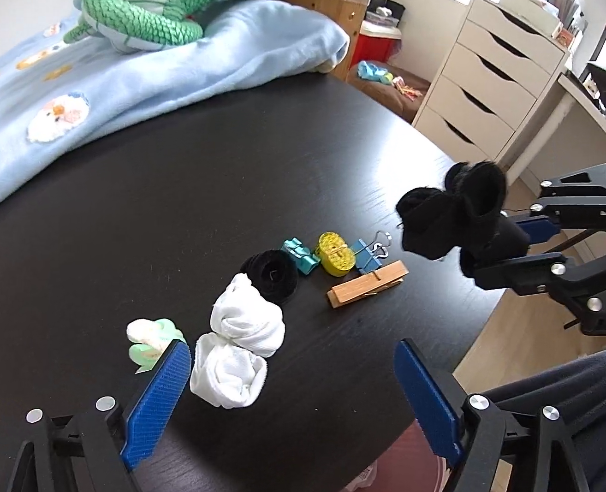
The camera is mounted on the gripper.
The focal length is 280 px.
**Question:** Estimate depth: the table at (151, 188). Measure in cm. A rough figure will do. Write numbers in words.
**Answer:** Twenty-one centimetres

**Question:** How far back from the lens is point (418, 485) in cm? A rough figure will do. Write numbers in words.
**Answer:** Twenty-eight centimetres

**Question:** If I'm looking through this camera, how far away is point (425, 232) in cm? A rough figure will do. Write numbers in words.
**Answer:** Twelve centimetres

